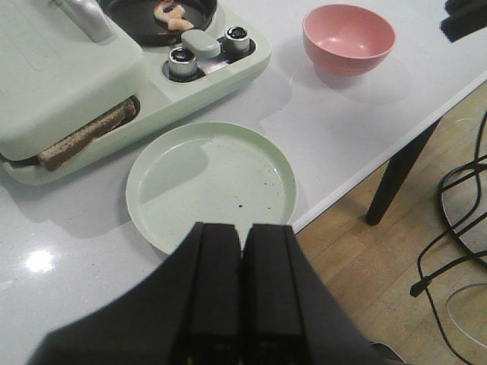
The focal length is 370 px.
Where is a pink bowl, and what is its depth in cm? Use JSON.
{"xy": [347, 38], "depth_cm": 58.6}
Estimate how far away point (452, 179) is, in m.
1.448
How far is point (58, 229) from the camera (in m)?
0.390
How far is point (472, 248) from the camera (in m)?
1.274
